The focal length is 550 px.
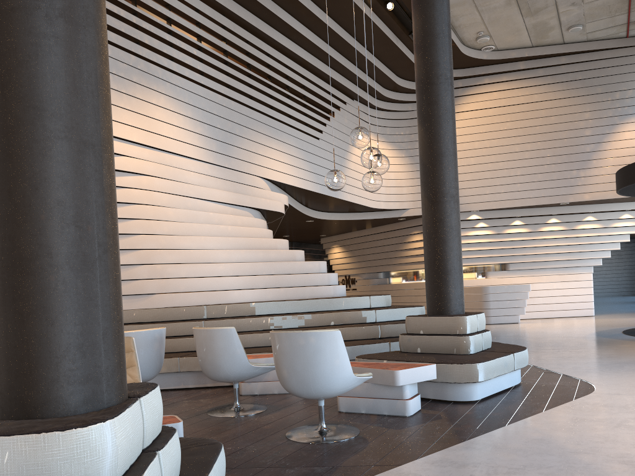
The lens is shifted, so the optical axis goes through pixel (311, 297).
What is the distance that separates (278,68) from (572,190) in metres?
7.20

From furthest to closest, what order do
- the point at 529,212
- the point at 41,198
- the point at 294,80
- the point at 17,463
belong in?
the point at 529,212 → the point at 294,80 → the point at 41,198 → the point at 17,463

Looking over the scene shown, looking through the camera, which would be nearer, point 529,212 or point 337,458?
point 337,458

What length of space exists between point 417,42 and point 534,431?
388cm

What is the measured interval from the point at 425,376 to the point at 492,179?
9601 millimetres

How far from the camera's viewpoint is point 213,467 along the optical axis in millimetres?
2175

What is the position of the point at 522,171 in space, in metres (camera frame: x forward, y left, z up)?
(12.57, -4.86, 2.89)

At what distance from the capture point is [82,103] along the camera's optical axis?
1559mm

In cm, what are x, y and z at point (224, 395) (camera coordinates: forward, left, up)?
(561, 89, -101)

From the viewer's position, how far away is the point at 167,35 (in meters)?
7.00

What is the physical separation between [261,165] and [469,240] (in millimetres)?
6714

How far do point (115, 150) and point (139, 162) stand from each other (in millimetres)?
361

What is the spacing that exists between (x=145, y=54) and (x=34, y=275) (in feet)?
19.9

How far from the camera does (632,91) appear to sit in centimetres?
1191

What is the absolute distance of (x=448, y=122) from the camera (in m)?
5.35

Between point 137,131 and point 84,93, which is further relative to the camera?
point 137,131

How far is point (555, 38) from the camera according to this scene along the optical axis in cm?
1169

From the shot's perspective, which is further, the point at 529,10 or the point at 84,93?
the point at 529,10

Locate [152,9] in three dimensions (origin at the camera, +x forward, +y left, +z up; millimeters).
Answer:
(6939, 2009, 3651)

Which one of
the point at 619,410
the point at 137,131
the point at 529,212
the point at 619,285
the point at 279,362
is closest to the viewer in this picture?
the point at 279,362

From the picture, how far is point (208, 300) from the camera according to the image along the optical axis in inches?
269

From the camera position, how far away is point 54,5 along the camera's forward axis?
1.51 metres

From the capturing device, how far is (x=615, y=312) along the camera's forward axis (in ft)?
48.9
